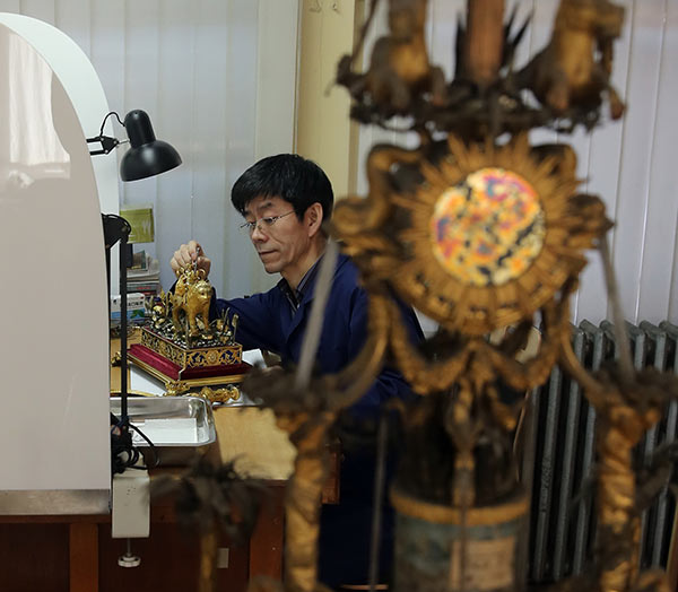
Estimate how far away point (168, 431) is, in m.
1.88
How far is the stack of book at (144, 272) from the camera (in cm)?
318.9
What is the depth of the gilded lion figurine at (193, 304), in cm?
239.3
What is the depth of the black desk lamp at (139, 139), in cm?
267.2
